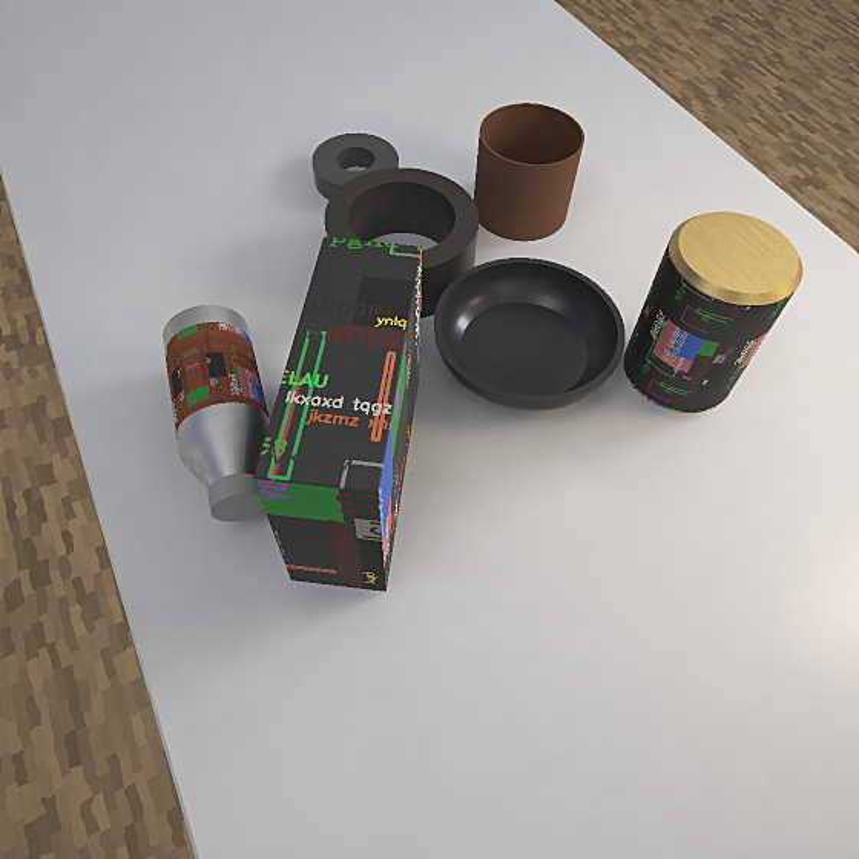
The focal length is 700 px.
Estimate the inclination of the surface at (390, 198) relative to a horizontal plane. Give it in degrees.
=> 90
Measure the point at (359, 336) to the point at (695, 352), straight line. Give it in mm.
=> 203
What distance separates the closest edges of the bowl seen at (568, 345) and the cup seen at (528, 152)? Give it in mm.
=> 55
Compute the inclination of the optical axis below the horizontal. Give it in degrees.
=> 56
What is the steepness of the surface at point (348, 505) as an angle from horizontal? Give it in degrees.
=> 90
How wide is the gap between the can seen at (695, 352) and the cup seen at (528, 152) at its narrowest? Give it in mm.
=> 118
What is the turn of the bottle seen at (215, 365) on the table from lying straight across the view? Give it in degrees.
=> 72
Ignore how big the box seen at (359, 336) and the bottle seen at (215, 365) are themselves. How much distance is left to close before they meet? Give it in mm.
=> 18
